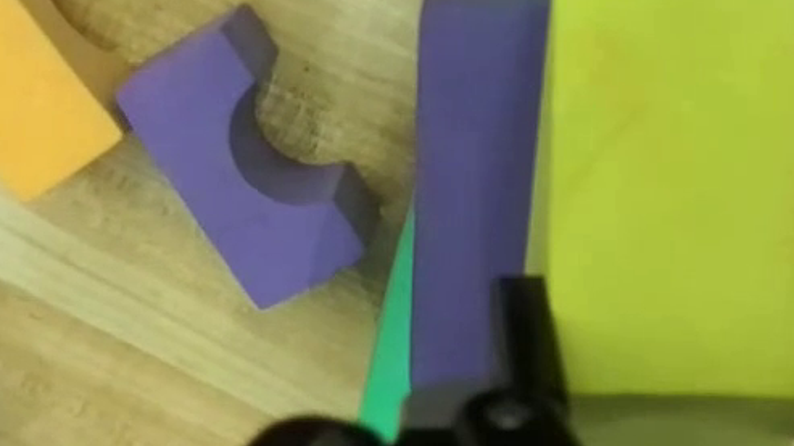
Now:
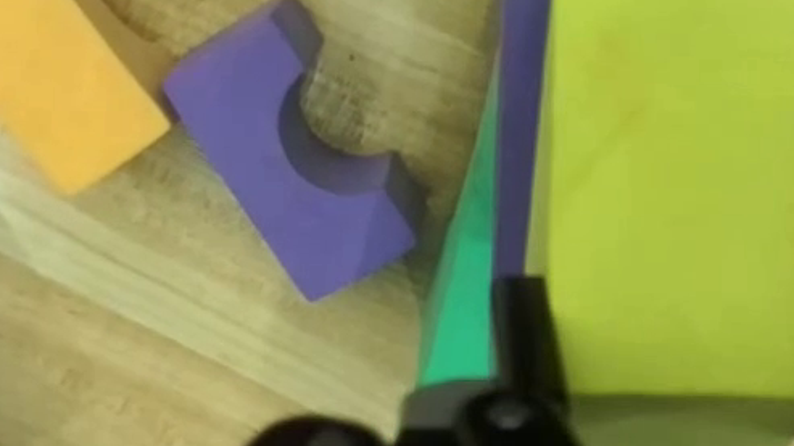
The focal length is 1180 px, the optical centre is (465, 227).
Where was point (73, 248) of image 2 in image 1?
[32, 253]
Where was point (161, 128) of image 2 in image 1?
[115, 136]
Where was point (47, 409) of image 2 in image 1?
[7, 411]
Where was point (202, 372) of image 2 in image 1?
[160, 376]
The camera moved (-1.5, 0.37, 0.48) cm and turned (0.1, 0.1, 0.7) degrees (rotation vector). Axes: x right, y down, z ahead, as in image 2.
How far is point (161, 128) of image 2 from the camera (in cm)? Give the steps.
Same point in image 1: (115, 136)
Lens distortion: small
Without the rotation = (115, 136) rotated by (-0.1, -0.1, -0.7) degrees = (112, 142)
Parallax in x = 112 - 161 = -49 px
Pixels from centre = 112 - 465 = -353 px
Depth = (focal length * move right - pixels from centre * move ahead) / parallax = (1180 * (-1.5) - (-353) * 0.48) / (-49) = (-1770 - (-169.44)) / (-49) = -1600.56 / (-49) = 32.7 cm
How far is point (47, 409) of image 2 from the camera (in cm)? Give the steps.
Same point in image 1: (7, 411)
Lens distortion: small
Without the rotation = (7, 411) rotated by (-0.1, -0.1, -0.7) degrees = (7, 419)
Parallax in x = 7 - 47 = -40 px
Pixels from centre = 7 - 465 = -458 px
Depth = (focal length * move right - pixels from centre * move ahead) / parallax = (1180 * (-1.5) - (-458) * 0.48) / (-40) = (-1770 - (-219.84)) / (-40) = -1550.16 / (-40) = 38.8 cm
